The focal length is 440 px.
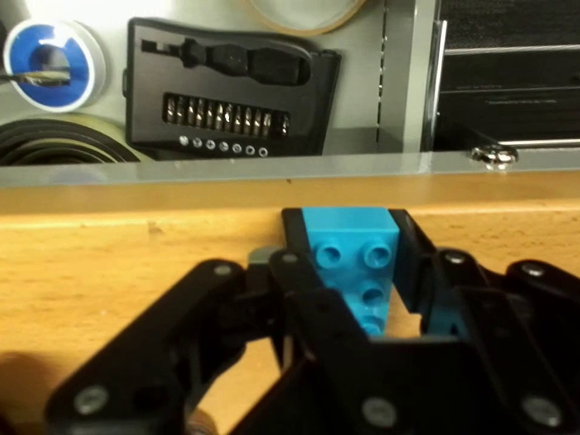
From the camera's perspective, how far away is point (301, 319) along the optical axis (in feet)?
0.301

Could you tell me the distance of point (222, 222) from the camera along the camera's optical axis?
0.178m

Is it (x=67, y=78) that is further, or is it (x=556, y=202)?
(x=67, y=78)

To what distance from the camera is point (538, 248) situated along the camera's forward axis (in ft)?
0.630

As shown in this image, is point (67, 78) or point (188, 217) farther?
point (67, 78)

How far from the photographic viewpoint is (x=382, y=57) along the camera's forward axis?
331mm

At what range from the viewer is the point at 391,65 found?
0.320m

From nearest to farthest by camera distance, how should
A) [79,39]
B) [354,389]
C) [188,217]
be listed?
[354,389]
[188,217]
[79,39]

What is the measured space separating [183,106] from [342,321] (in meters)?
0.252

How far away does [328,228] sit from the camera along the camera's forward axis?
0.154 m

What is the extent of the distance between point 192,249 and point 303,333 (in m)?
0.104

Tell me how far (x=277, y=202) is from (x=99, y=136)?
18.5cm

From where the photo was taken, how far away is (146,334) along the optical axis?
9.1cm

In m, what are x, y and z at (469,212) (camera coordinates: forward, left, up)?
(0.184, -0.073, 0.002)

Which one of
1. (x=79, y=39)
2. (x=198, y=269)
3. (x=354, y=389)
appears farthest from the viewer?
(x=79, y=39)

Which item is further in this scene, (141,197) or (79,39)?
(79,39)

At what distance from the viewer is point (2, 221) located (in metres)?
0.174

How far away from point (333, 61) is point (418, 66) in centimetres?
5.6

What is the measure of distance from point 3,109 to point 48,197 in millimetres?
163

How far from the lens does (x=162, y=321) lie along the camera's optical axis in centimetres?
9.6

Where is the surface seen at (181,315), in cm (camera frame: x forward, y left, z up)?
(9.8, 2.4, -2.2)

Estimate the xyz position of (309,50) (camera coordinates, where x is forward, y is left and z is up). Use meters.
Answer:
(0.303, -0.013, 0.114)

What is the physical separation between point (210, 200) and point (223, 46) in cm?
14.9
